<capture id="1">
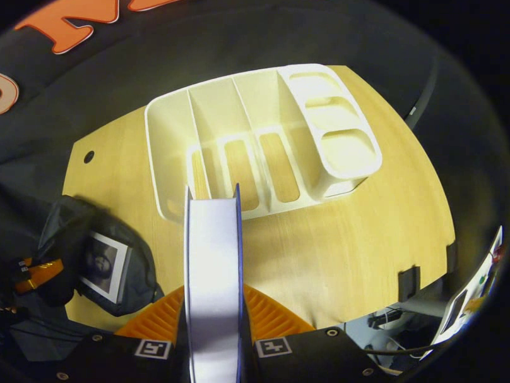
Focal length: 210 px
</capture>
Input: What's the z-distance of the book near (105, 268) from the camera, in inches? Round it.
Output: 13 inches.
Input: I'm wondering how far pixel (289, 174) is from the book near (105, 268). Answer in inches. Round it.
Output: 18 inches.
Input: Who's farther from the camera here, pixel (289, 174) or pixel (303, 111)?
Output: Pixel (289, 174).
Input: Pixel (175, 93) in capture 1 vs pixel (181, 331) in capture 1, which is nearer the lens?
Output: Pixel (181, 331) in capture 1.
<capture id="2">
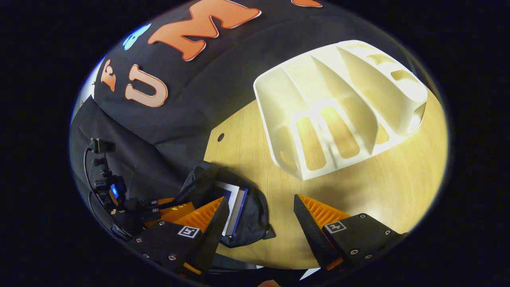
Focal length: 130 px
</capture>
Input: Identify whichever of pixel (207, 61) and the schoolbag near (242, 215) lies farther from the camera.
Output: Pixel (207, 61).
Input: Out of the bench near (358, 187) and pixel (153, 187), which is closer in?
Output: The bench near (358, 187).
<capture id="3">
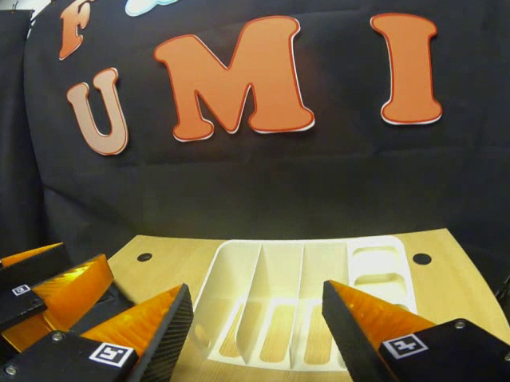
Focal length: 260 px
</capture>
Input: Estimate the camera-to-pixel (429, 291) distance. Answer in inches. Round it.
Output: 18 inches.
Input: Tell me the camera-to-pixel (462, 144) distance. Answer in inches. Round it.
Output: 19 inches.
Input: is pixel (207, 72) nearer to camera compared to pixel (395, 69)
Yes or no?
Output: No.
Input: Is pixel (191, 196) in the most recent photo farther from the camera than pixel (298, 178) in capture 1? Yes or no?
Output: Yes.
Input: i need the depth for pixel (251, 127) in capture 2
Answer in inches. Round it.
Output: 20 inches.
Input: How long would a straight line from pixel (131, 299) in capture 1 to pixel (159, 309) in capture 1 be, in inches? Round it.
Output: 14 inches.
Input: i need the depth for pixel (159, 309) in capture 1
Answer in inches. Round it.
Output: 4 inches.
